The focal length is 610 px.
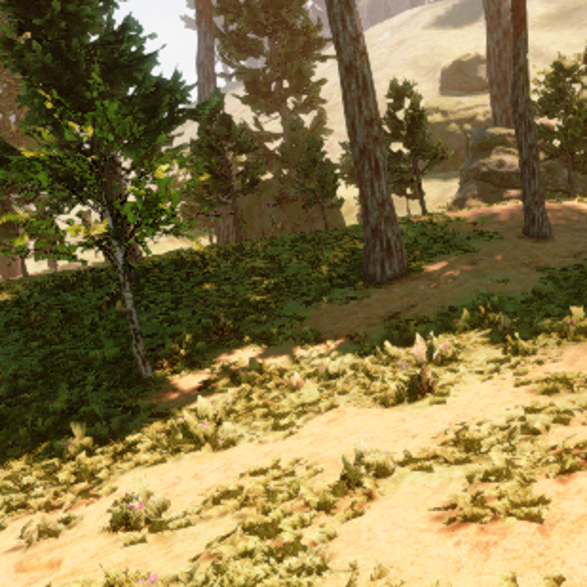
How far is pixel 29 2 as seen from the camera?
1655cm

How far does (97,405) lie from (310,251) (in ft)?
28.1

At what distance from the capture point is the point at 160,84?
1956cm

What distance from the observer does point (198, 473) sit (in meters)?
8.45

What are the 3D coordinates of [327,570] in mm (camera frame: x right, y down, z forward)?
(308, 2133, 4830)

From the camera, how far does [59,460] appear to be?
10.3 m

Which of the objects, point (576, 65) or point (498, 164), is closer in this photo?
point (576, 65)

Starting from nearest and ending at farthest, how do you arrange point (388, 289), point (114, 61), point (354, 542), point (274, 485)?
point (354, 542) → point (274, 485) → point (388, 289) → point (114, 61)

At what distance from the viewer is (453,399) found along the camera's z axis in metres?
8.48

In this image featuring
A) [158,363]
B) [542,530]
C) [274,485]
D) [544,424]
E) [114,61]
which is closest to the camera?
[542,530]

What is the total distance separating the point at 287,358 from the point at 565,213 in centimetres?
1332

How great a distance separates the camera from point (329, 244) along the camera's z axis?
1956cm

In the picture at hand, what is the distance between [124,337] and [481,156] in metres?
21.5

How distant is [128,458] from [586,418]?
22.0ft

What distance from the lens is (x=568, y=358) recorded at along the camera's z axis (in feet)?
29.3

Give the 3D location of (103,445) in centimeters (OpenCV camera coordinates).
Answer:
(-291, 241, 1063)

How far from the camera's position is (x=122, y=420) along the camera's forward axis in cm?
1121

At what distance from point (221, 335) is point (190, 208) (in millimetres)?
27595

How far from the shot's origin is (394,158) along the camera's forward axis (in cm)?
2678

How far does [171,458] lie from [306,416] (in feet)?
6.57

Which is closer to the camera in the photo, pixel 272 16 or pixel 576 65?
pixel 576 65

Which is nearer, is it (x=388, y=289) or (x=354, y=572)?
(x=354, y=572)

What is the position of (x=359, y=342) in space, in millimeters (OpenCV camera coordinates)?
(1429, 980, 12320)
